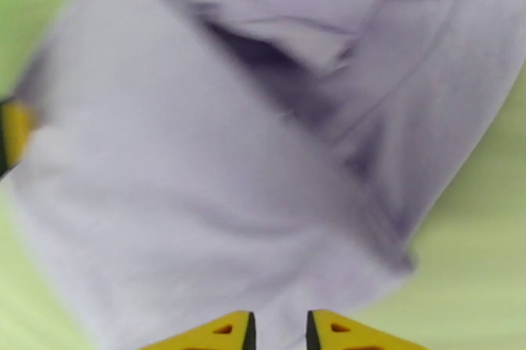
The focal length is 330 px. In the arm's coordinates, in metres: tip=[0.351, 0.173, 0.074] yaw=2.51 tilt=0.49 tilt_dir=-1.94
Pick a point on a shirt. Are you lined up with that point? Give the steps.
Shirt: pixel (210, 154)
Going straight down, the gripper lands at: (310, 260)
Error right in the image: about -0.048 m
Error up in the image: about 0.053 m
Image right, in the arm's axes = (cos(yaw), sin(yaw)) = (cos(2.51), sin(2.51)) = (-0.807, 0.590)
Image up, in the arm's axes = (-sin(yaw), cos(yaw)) = (-0.590, -0.807)
Move = error right * image right + error up * image up = -0.048 * (-0.807, 0.590) + 0.053 * (-0.590, -0.807) = (0.007, -0.071) m
New position = tip + move = (0.351, 0.173) + (0.007, -0.071) = (0.358, 0.102) m
Length of the move = sqrt(0.007^2 + (-0.071)^2) = 0.071 m
Lined up (within 0.02 m)? 0.071 >= 0.02, so no
